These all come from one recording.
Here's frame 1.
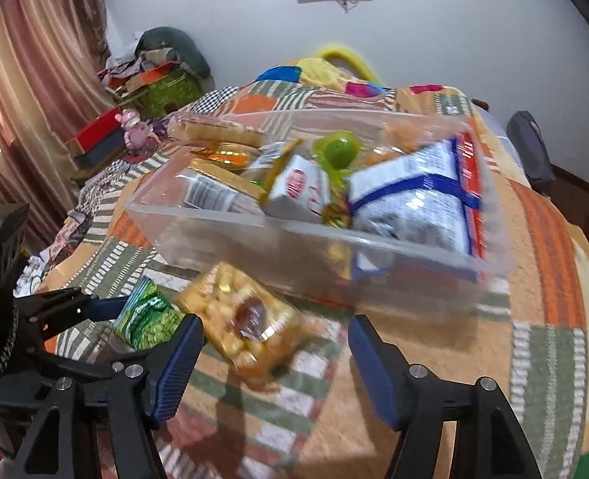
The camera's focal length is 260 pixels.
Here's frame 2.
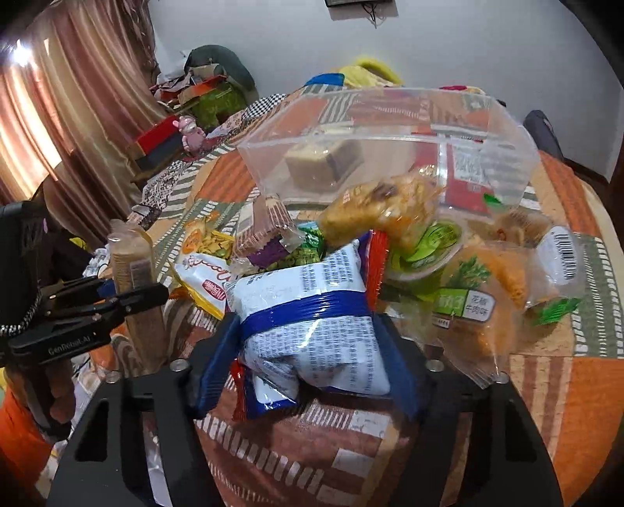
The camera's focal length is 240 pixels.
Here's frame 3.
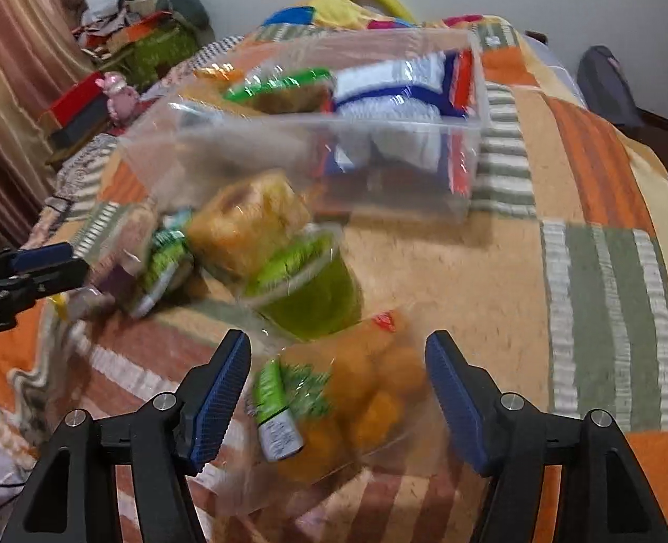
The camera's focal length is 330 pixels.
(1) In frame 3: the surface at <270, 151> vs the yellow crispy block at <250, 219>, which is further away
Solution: the surface at <270, 151>
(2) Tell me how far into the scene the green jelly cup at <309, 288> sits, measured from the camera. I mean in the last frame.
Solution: approximately 132 mm
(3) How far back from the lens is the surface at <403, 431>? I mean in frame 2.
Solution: approximately 92 mm
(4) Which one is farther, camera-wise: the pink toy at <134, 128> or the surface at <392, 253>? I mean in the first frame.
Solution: the pink toy at <134, 128>
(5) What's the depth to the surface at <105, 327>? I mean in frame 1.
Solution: approximately 195 mm
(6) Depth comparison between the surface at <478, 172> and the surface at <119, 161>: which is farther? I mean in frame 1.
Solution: the surface at <119, 161>
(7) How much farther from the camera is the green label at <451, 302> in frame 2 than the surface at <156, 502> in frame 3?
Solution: 41 mm
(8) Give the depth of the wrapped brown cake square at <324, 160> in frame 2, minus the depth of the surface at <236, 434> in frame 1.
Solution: 71 mm
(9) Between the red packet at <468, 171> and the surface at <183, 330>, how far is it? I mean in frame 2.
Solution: approximately 266 mm
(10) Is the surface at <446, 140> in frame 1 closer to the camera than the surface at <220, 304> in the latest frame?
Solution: yes
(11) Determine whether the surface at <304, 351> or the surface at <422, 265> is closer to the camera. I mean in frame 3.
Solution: the surface at <304, 351>
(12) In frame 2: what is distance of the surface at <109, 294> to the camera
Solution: approximately 158 mm
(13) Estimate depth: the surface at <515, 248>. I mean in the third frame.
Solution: approximately 162 mm
